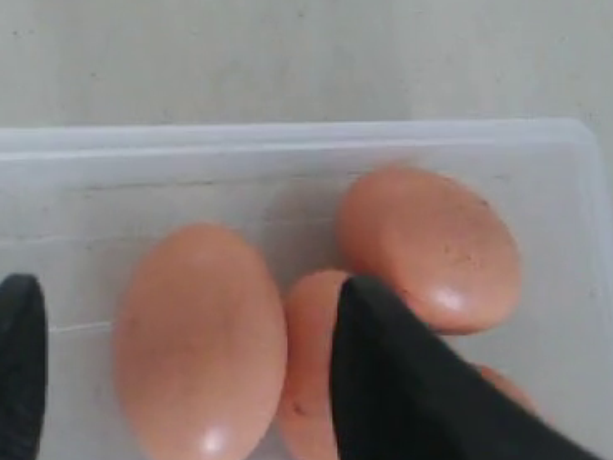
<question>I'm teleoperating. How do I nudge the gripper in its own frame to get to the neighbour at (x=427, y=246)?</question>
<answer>61 millimeters to the right / 36 millimeters down / 86 millimeters forward</answer>
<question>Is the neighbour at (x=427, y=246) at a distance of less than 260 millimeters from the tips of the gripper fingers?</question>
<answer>Yes</answer>
